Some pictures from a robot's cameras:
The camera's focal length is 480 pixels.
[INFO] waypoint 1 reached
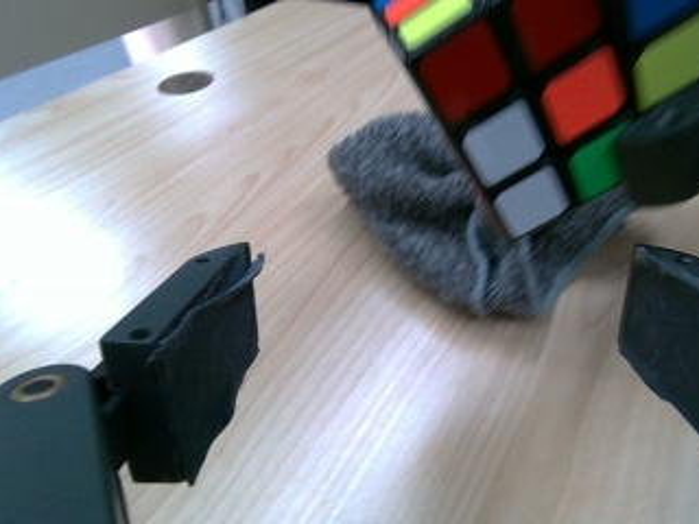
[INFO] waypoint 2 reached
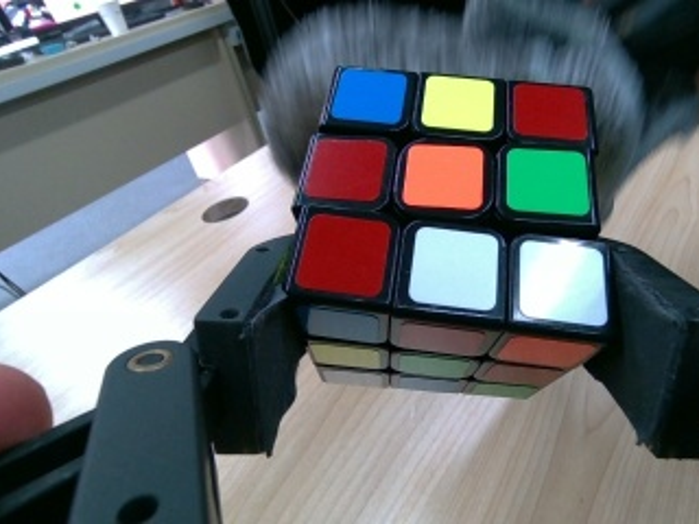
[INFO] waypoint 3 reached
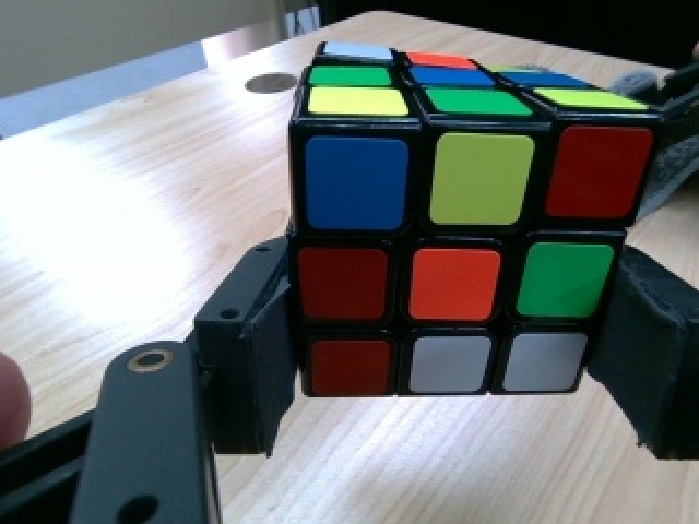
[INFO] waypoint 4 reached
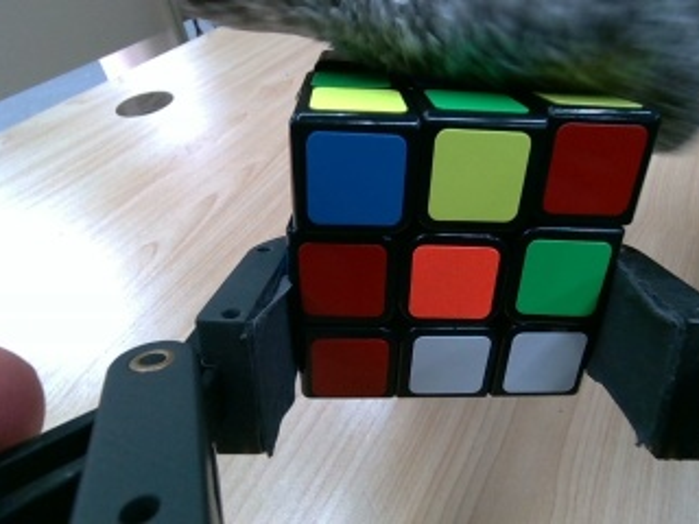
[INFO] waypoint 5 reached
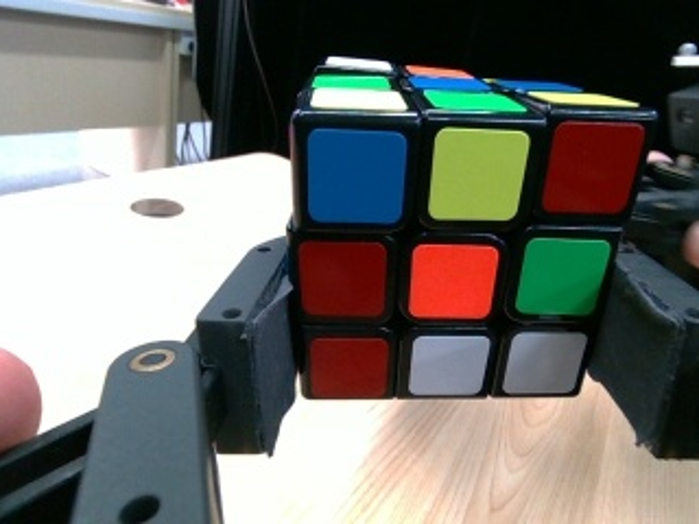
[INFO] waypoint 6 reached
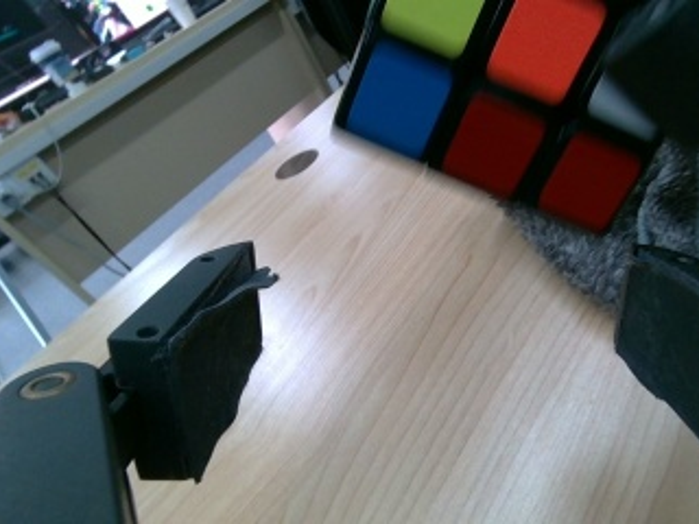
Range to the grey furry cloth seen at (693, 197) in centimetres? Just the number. 17.9
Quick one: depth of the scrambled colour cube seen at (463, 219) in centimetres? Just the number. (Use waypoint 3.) 7.9
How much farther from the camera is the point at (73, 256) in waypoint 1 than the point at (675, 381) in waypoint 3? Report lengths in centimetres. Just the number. 21.2
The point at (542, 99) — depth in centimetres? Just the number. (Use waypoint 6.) 9.4
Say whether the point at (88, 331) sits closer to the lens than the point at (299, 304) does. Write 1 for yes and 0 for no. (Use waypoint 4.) 0
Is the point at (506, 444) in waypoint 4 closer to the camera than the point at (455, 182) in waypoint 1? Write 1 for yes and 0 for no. 1
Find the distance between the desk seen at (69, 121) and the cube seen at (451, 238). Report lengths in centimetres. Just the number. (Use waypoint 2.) 164.4
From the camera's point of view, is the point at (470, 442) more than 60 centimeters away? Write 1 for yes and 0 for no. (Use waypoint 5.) 0
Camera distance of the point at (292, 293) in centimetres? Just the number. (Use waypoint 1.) 24.1
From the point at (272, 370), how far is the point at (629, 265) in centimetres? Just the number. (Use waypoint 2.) 6.5
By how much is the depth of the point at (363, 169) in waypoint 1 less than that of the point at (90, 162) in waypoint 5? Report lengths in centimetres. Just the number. 182.9
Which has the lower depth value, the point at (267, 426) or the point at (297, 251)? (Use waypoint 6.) point at (267, 426)
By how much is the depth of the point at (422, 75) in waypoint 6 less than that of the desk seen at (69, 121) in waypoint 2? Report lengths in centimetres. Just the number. 134.8
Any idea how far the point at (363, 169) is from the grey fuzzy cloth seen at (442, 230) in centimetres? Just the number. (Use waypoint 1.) 5.0
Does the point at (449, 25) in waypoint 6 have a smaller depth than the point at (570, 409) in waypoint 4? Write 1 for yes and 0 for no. 1
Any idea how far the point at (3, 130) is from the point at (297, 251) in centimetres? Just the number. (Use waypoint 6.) 147.2
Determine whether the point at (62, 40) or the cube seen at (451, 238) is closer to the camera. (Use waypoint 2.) cube seen at (451, 238)
